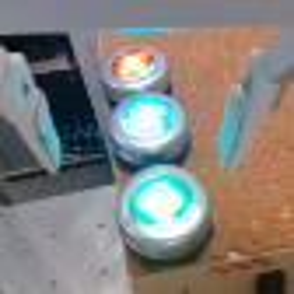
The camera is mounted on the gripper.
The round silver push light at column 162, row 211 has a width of 0.060 m.
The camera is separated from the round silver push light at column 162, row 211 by 0.250 m.
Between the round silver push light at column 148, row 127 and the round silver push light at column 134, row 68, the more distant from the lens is the round silver push light at column 134, row 68.
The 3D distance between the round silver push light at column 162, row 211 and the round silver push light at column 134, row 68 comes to 0.155 m.
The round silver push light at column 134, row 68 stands 0.040 m high.
